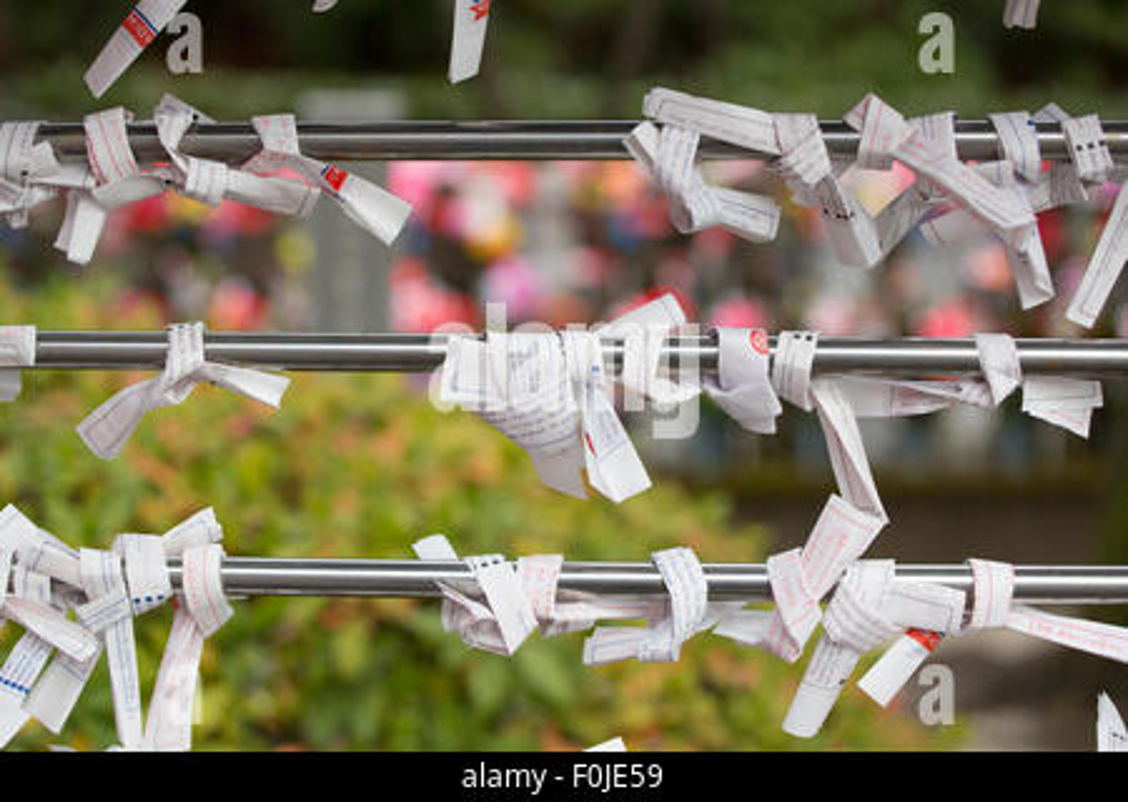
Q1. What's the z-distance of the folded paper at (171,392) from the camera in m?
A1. 0.895 m.

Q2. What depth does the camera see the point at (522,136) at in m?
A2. 0.883 m.

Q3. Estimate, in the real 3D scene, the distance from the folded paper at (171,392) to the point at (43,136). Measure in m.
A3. 0.124 m.

